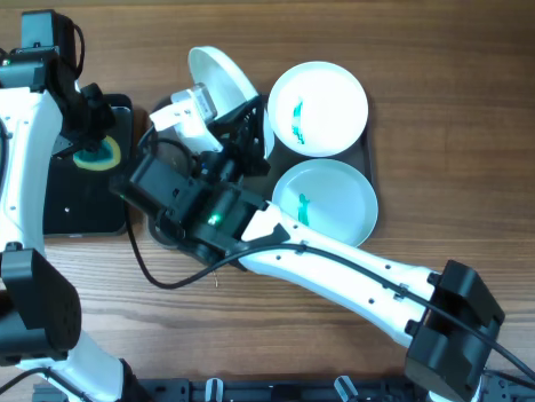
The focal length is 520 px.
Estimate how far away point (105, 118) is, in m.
0.717
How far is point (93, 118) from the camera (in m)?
0.707
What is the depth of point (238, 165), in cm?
61.1
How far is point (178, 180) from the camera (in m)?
0.543
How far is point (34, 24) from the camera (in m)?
0.598
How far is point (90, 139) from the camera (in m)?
0.732
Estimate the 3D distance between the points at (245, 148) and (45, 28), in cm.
26.8
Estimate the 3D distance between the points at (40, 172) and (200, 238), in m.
0.168
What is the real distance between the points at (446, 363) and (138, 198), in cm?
33.3
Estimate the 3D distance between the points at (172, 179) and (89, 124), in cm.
22.4
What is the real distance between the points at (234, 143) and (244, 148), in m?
0.014
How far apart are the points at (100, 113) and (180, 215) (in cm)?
25.7
